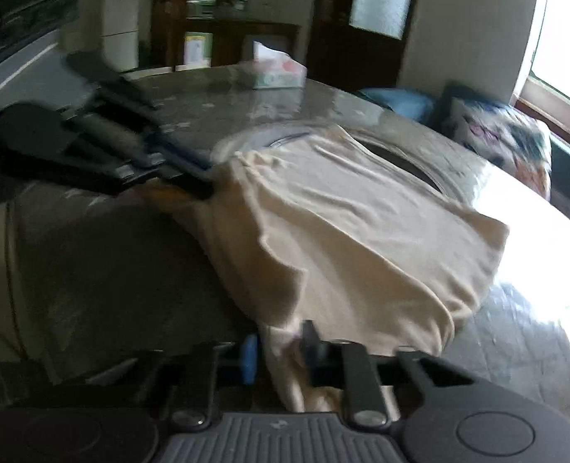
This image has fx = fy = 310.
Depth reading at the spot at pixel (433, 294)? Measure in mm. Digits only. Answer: 179
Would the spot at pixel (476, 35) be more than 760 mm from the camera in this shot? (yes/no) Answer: yes
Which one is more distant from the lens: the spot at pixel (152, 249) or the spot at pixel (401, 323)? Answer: spot at pixel (152, 249)
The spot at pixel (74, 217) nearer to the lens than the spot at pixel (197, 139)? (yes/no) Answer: yes
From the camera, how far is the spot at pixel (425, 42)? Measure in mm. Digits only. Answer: 1606
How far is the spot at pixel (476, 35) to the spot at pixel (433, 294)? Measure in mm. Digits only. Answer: 2039
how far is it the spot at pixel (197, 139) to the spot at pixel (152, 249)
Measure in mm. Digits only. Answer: 204
